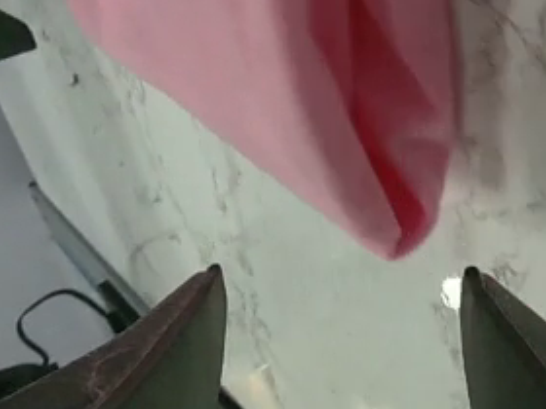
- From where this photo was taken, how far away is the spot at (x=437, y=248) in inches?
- about 7.6 inches
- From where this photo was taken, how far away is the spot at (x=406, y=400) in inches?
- about 10.3 inches
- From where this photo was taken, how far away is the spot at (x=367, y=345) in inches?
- about 10.5 inches
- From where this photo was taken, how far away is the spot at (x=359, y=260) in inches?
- about 9.4 inches
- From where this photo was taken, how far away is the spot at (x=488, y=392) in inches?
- about 4.8 inches
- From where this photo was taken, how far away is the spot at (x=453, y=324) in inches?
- about 8.1 inches
